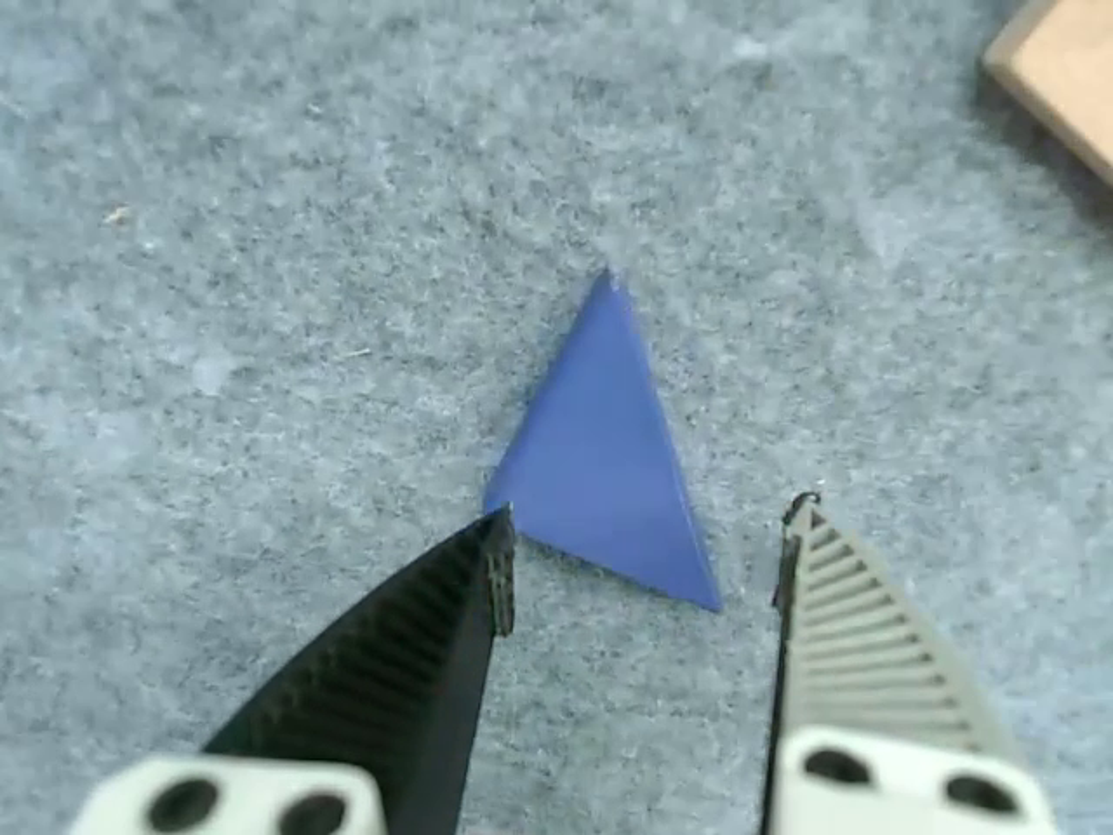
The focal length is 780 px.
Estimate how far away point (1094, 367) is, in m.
0.129
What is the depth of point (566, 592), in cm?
15.1
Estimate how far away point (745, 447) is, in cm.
13.6
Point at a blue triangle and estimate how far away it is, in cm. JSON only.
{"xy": [588, 470], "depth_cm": 12.7}
